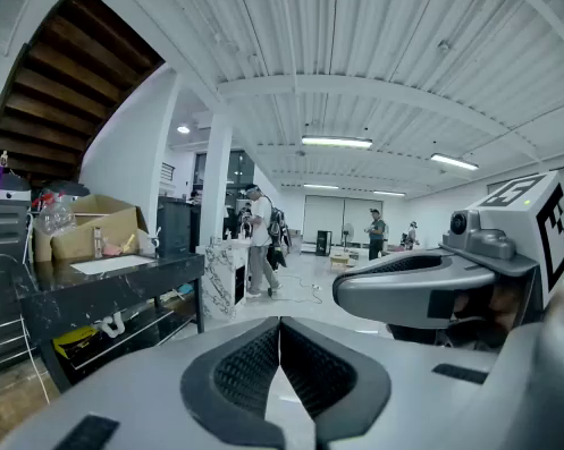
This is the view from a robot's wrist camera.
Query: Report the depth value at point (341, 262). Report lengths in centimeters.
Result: The depth is 423.7cm.
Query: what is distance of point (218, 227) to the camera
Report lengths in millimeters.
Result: That's 2190mm.
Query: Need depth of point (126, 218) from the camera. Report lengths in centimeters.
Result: The camera is 87.5cm from point (126, 218).
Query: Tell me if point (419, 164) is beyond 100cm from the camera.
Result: Yes
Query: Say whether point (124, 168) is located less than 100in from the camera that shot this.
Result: Yes
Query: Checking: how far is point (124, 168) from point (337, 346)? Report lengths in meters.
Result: About 2.233m, straight-line.
